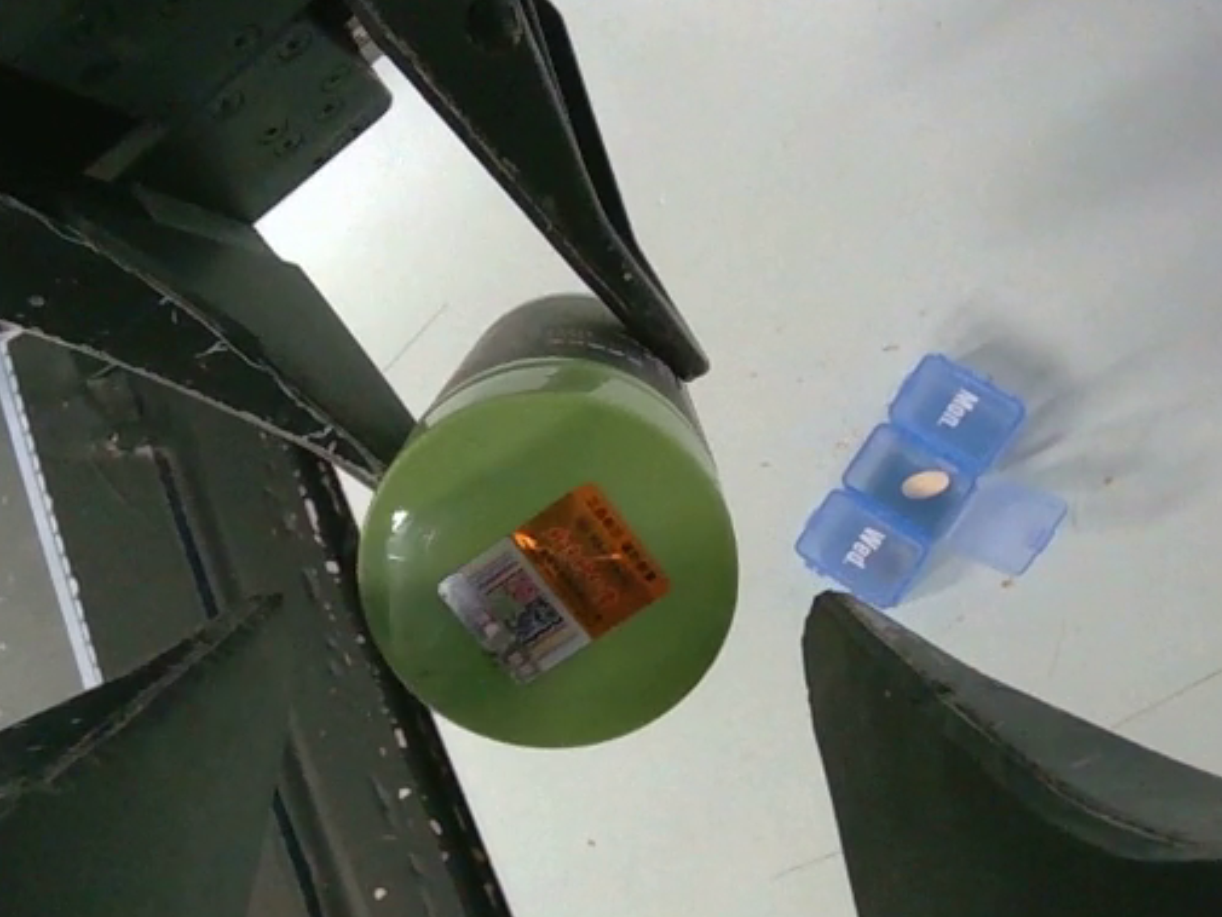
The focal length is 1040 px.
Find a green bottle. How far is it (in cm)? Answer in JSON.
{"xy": [548, 545], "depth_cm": 13.2}
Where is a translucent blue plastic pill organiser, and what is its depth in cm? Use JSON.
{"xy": [918, 509], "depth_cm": 35.4}
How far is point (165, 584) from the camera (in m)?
0.448
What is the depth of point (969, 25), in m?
0.400
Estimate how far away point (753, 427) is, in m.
0.394
